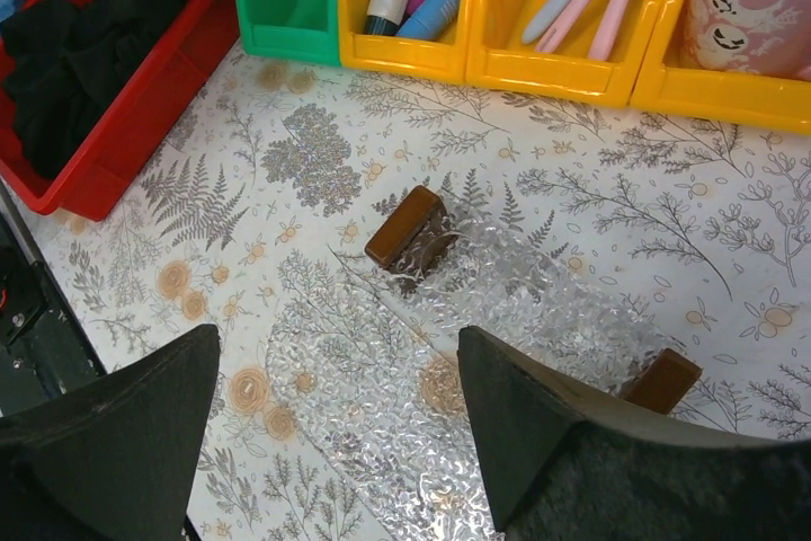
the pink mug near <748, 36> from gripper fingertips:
30.6 centimetres
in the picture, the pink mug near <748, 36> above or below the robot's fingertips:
above
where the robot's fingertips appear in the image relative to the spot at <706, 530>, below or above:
above
